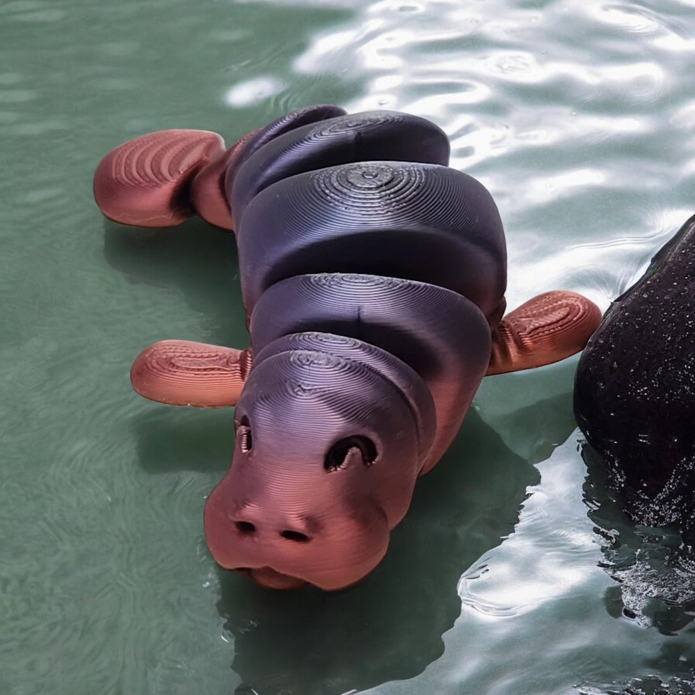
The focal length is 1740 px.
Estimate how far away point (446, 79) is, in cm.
57.6
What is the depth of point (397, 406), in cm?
39.0
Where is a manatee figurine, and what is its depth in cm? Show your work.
Position in the image: (334, 324)
Endpoints: (323, 106), (347, 585)
Apparent span = sqrt((347 - 323)^2 + (585 - 106)^2) = 480 px
True span ≈ 11.4 cm
Distance = focal length * true span / apparent span = 1740 * 11.4 / 480 = 41.3 cm
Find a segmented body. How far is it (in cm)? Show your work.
Position in the image: (370, 256)
Endpoints: (276, 123), (470, 398)
Apparent span = sqrt((470 - 276)^2 + (398 - 123)^2) = 337 px
True span ≈ 8.1 cm
Distance = focal length * true span / apparent span = 1740 * 8.1 / 337 = 41.8 cm
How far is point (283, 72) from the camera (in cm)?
58.8
